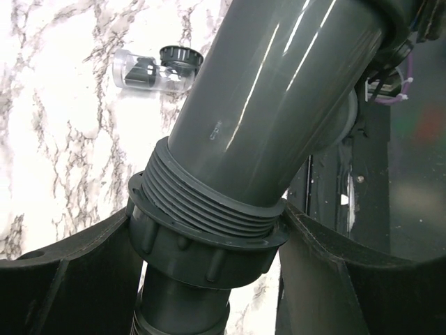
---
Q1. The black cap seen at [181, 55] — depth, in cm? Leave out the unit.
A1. 40.0

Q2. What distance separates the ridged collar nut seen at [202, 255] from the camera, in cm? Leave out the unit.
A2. 8.9

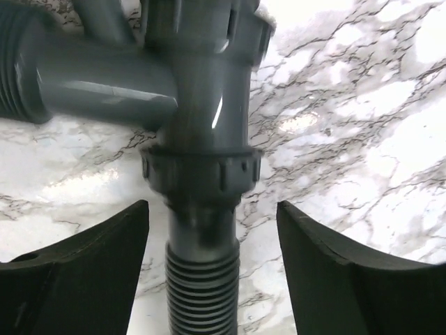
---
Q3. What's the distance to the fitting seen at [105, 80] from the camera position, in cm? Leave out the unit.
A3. 11.8

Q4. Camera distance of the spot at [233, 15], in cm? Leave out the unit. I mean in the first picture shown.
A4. 8.6

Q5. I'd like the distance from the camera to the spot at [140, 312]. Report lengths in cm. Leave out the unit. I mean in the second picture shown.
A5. 25.2

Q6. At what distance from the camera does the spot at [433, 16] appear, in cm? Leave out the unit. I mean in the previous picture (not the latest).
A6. 7.3

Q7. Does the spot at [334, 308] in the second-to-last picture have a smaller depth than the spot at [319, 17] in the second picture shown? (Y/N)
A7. Y

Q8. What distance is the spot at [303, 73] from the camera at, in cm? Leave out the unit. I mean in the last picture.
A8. 20.0

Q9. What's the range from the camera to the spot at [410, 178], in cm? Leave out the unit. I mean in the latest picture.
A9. 26.9

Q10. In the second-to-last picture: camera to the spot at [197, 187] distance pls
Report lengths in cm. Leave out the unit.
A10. 8.7

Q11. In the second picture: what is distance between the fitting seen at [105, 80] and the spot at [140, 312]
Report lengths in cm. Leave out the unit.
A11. 22.0

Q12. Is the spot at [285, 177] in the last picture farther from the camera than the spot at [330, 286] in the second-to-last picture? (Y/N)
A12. Y

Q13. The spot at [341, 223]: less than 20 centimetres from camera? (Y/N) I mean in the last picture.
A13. N

